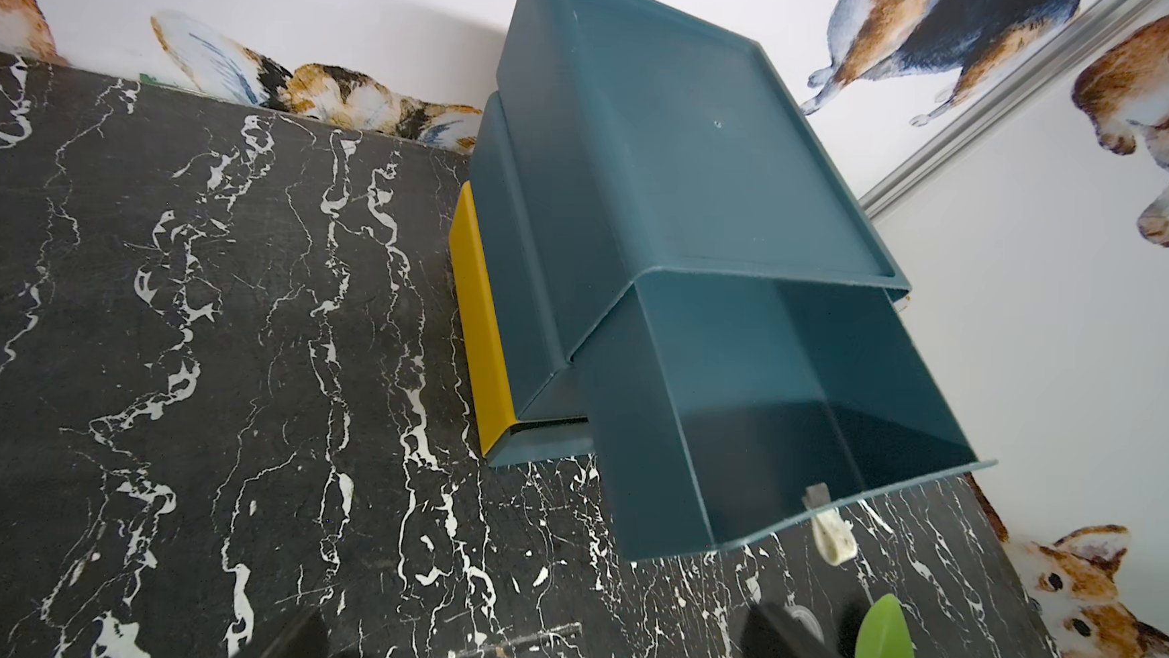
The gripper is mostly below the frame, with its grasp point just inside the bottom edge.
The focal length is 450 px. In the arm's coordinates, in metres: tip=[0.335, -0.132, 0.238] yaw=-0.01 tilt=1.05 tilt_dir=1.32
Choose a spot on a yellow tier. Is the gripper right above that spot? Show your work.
Yellow tier: pixel (480, 315)
Going straight down, the gripper lands at: (393, 647)
Gap right in the image ≈ 0.023 m
Gap up in the image ≈ 0.198 m
Image right, in the arm's axes = (cos(yaw), sin(yaw)) = (cos(-0.01), sin(-0.01)) = (1.000, -0.010)
Image up, in the arm's axes = (-sin(yaw), cos(yaw)) = (0.010, 1.000)
Move = gap right · image right + gap up · image up = 0.023 · (1.000, -0.010) + 0.198 · (0.010, 1.000) = (0.025, 0.198) m
Goal = tip + move = (0.335, -0.132) + (0.025, 0.198) = (0.360, 0.066) m
Length of the move = √(0.025² + 0.198²) = 0.200 m
Lined up (within 0.02 m)? 0.200 ≥ 0.02, so no
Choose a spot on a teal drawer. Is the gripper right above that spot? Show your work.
Teal drawer: pixel (781, 399)
Going straight down, the gripper lands at: (393, 647)
Gap right in the image ≈ 0.188 m
Gap up in the image ≈ 0.121 m
Image right, in the arm's axes = (cos(yaw), sin(yaw)) = (cos(-0.01), sin(-0.01)) = (1.000, -0.010)
Image up, in the arm's axes = (-sin(yaw), cos(yaw)) = (0.010, 1.000)
Move = gap right · image right + gap up · image up = 0.188 · (1.000, -0.010) + 0.121 · (0.010, 1.000) = (0.189, 0.119) m
Goal = tip + move = (0.335, -0.132) + (0.189, 0.119) = (0.524, -0.013) m
Length of the move = √(0.189² + 0.119²) = 0.223 m
Lined up (within 0.02 m)? 0.223 ≥ 0.02, so no
